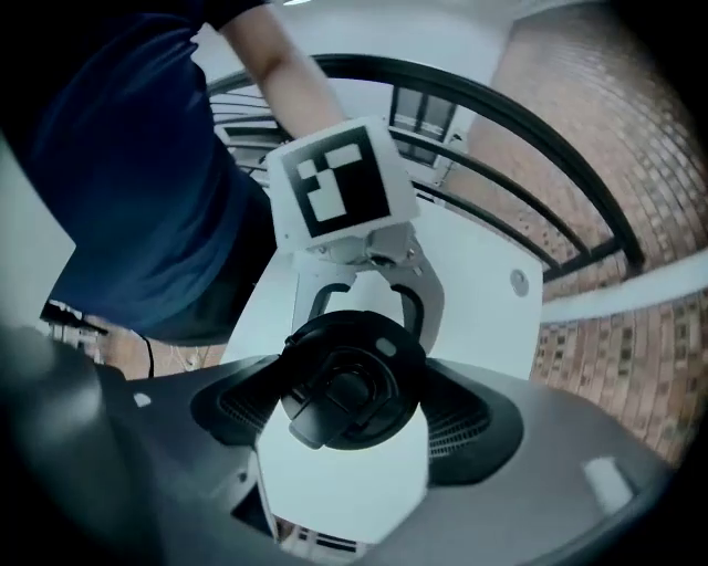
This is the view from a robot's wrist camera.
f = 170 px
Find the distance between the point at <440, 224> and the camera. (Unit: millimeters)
322mm.
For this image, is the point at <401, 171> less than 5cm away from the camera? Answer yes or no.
No.
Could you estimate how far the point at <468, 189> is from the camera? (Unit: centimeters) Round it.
206cm.
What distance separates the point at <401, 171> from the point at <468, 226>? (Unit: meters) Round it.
0.34m.
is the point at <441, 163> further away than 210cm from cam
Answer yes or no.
Yes.
